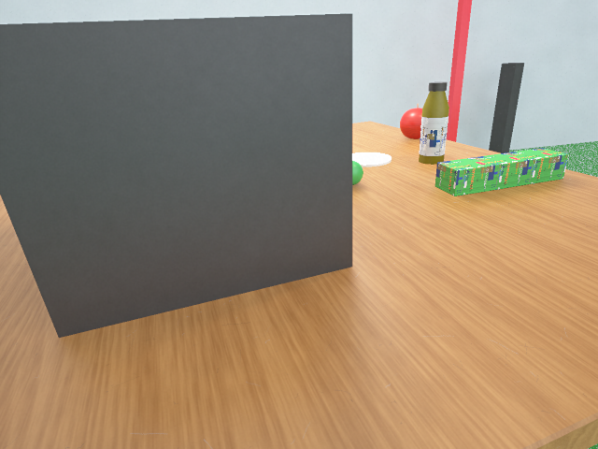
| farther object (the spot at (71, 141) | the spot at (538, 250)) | The spot at (538, 250) |
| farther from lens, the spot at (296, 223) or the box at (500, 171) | The box at (500, 171) |
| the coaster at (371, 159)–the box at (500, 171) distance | 9.7 inches |
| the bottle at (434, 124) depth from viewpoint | 25.7 inches |
